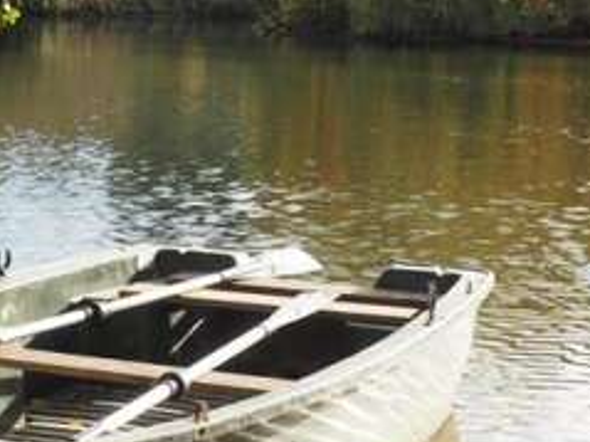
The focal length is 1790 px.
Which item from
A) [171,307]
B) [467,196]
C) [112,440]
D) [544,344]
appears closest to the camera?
[112,440]

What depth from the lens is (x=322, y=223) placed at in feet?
68.8

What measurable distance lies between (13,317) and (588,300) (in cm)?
717

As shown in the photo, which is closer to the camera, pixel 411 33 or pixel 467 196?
pixel 467 196

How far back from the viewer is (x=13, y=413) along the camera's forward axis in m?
10.9

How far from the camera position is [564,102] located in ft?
121

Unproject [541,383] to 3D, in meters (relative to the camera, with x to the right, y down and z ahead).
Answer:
(1.90, 1.26, 13.96)

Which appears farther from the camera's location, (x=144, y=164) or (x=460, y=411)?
(x=144, y=164)

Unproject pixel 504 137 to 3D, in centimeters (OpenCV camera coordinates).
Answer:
(350, -141, 3018)

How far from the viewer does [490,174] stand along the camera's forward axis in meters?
25.6

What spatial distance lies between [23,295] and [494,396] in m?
3.82

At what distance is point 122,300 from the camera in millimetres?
11990

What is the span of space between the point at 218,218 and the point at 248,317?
844 cm

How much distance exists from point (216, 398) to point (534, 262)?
8.97m

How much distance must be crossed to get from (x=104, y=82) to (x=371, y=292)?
2711 centimetres

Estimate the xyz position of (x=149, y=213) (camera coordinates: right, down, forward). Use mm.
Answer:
(-1733, -88, 21233)

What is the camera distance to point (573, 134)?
3102 centimetres

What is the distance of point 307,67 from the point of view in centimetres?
4465

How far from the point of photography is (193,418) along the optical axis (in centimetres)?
878

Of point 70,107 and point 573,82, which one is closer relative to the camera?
point 70,107

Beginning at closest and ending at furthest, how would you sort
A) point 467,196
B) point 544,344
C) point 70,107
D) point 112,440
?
1. point 112,440
2. point 544,344
3. point 467,196
4. point 70,107

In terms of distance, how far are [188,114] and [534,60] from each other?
717 inches

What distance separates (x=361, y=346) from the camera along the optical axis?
1257cm
